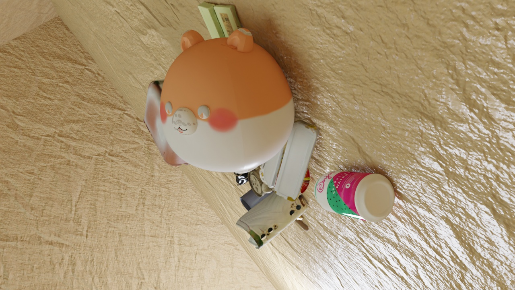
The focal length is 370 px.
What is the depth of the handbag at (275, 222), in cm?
112.6
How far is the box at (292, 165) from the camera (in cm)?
84.5
